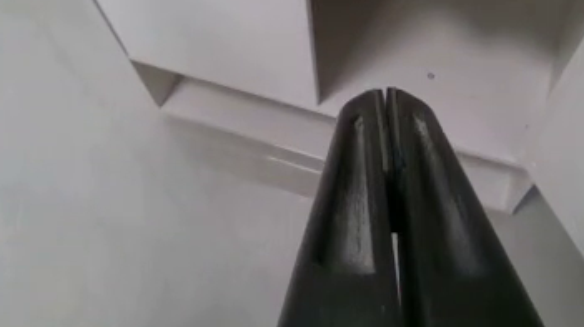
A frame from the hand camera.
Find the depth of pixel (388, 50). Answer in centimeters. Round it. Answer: 68
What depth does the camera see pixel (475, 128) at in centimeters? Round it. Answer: 63
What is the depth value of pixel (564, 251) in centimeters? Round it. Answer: 67
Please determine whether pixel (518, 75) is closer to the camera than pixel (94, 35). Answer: Yes.
